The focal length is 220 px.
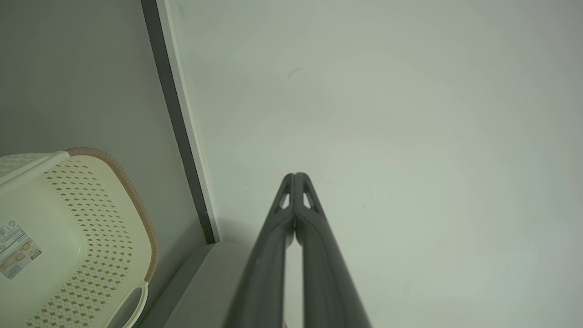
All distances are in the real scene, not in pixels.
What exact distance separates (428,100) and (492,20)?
0.133 metres

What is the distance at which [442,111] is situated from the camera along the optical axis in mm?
323

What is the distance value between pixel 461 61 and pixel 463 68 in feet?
0.033

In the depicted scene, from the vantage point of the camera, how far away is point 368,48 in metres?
0.325

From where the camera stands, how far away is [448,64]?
1.020 feet

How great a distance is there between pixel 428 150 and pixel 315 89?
7.98 inches

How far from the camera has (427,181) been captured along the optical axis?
0.368 metres

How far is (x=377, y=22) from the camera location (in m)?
0.318

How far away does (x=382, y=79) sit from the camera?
0.328 meters

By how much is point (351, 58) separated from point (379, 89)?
0.202ft

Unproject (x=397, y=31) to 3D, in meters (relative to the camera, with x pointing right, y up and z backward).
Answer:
(0.152, 0.177, -0.311)

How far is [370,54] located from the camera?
327 mm

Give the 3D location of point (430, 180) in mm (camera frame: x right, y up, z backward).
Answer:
(234, -39, -367)

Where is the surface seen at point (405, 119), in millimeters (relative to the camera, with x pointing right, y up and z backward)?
(177, 58, -340)

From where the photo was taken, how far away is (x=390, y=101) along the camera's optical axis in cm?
33.7

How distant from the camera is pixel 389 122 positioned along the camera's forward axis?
0.350 metres
